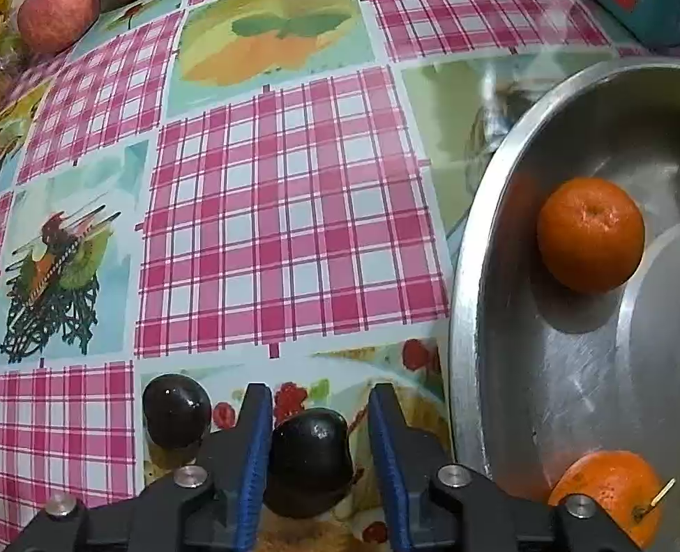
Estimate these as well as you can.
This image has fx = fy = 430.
Question: How far away from the viewer does the steel plate @ <464, 310> sit?
(A) 5.6 centimeters
(B) 10.6 centimeters
(C) 20.1 centimeters
Answer: (B) 10.6 centimeters

Question: I'm wondering how far the steel plate @ <464, 310> is from the spot at pixel <229, 407>.
(A) 36.6 centimeters
(B) 18.0 centimeters
(C) 8.8 centimeters
(D) 4.3 centimeters
Answer: (C) 8.8 centimeters

Question: What depth does the camera see the spot at pixel <439, 472> at?
(A) 20.7 centimeters
(B) 12.8 centimeters
(C) 7.9 centimeters
(D) 33.6 centimeters
Answer: (C) 7.9 centimeters

Question: Find which of the spot at pixel <588, 113> and the spot at pixel <225, 226> lies farther from the camera.
(A) the spot at pixel <588, 113>
(B) the spot at pixel <225, 226>
Answer: (B) the spot at pixel <225, 226>

Question: How far away does the spot at pixel <348, 380> sit from the point where this was shot?
(A) 9.5 centimeters
(B) 13.8 centimeters
(C) 6.6 centimeters
Answer: (B) 13.8 centimeters

Question: What's the depth to the spot at pixel <349, 327>?
(A) 27.1 centimeters
(B) 14.4 centimeters
(C) 7.7 centimeters
(D) 50.9 centimeters
Answer: (B) 14.4 centimeters

Question: What's the z-distance of the spot at pixel <229, 407> from the camera?
(A) 7.8 centimeters
(B) 14.3 centimeters
Answer: (B) 14.3 centimeters

Question: How long would a straight line from the spot at pixel <588, 113> to the spot at pixel <349, 327> be?
(A) 23.0 centimeters
(B) 11.6 centimeters
Answer: (B) 11.6 centimeters

